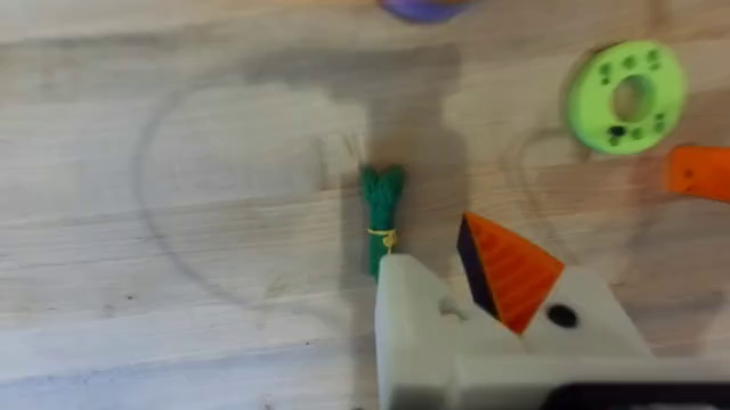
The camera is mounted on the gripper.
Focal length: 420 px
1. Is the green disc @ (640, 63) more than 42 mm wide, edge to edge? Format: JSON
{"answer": true}
